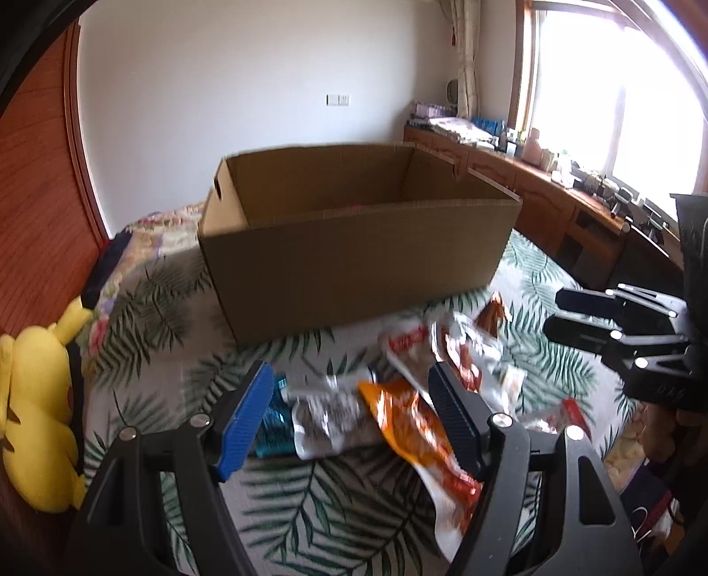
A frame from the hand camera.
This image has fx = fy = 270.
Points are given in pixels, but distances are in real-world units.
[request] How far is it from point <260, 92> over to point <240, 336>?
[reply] 188.5 cm
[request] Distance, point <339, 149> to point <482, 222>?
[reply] 24.0 cm
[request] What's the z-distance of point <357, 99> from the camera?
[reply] 166.1 cm
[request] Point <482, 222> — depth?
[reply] 23.3 cm
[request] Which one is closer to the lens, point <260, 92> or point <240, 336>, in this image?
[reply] Point <240, 336>
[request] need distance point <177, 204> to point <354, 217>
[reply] 204.9 cm
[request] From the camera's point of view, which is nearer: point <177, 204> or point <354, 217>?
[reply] Point <354, 217>
